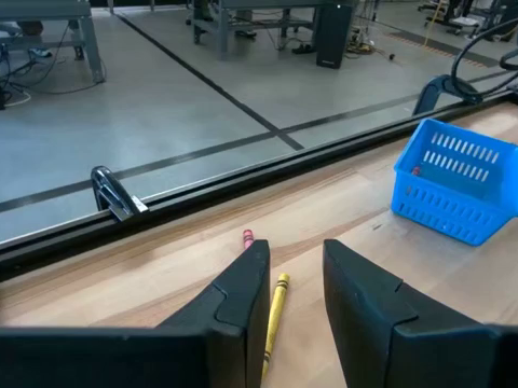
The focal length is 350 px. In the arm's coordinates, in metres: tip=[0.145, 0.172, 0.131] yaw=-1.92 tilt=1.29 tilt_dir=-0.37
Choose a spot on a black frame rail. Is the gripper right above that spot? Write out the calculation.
Black frame rail: at (242, 177)
Spot straight below the gripper: below the image
Offset right in the image: about -0.028 m
Offset up in the image: about 0.237 m
Image right, in the arm's axes = (cos(yaw), sin(yaw)) = (cos(-1.92), sin(-1.92)) = (-0.342, -0.940)
Image up, in the arm's axes = (-sin(yaw), cos(yaw)) = (0.940, -0.342)
Move = offset right * image right + offset up * image up = -0.028 * (-0.342, -0.940) + 0.237 * (0.940, -0.342) = (0.232, -0.055) m
Goal = tip + move = (0.145, 0.172) + (0.232, -0.055) = (0.377, 0.117) m
Length of the move = sqrt(0.232^2 + (-0.055)^2) = 0.238 m
Lined up (within 0.02 m)? 0.238 >= 0.02, so no
